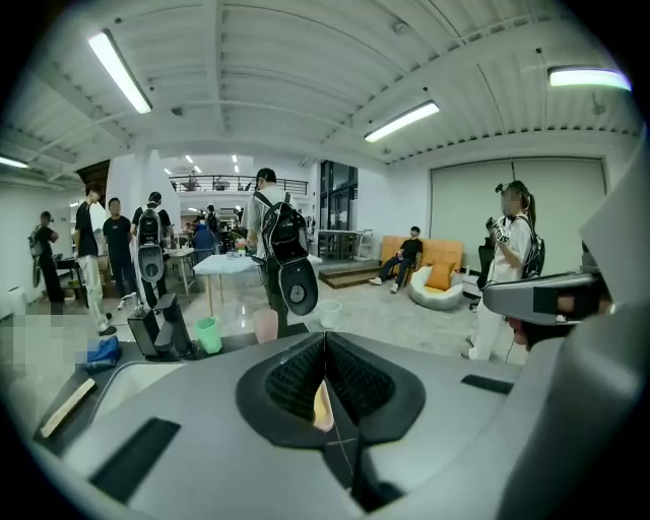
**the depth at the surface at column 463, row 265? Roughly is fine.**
2.5 m

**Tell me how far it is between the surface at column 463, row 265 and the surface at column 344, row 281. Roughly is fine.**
2.6 m

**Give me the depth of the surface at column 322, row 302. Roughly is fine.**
1.9 m

